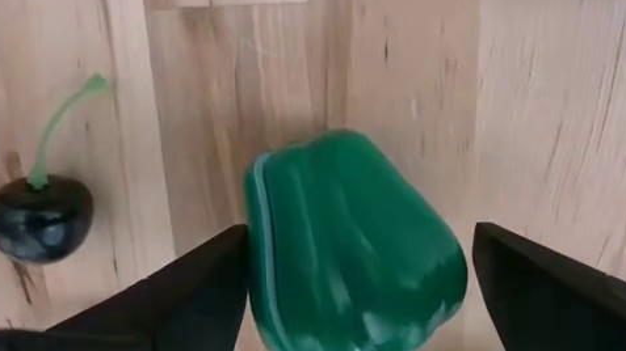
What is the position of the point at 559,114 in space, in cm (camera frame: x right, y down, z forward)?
(6.6, -1.6, 11.1)

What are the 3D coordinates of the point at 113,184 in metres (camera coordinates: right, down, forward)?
(-0.059, 0.002, 0.128)

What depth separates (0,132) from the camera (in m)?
0.127

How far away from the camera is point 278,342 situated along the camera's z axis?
91mm

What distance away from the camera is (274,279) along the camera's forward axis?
0.308ft

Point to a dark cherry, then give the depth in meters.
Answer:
(37,216), 0.112 meters

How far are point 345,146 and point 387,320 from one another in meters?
0.042

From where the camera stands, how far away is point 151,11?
0.115 meters

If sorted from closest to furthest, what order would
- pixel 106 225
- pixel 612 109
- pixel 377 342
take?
pixel 377 342 → pixel 612 109 → pixel 106 225

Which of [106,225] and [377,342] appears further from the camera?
[106,225]

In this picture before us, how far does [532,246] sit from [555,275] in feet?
0.048

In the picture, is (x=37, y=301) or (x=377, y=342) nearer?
(x=377, y=342)

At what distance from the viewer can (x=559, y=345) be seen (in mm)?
72

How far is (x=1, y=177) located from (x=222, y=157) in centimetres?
6.9

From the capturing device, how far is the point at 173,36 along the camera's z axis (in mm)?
116

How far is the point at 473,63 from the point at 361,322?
72 mm

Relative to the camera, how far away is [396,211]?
96 mm

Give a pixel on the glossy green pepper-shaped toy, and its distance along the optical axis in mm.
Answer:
(349,253), 90 mm

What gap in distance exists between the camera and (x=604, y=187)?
0.115 metres
